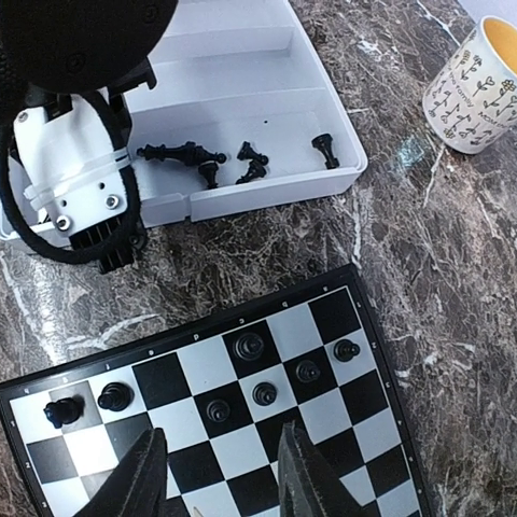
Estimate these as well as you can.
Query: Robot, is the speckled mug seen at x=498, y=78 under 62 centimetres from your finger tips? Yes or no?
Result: yes
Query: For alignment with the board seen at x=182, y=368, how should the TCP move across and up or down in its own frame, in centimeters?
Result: left: 2.6 centimetres; down: 7.7 centimetres
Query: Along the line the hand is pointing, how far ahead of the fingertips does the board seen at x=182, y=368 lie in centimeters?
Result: ~11.7 centimetres
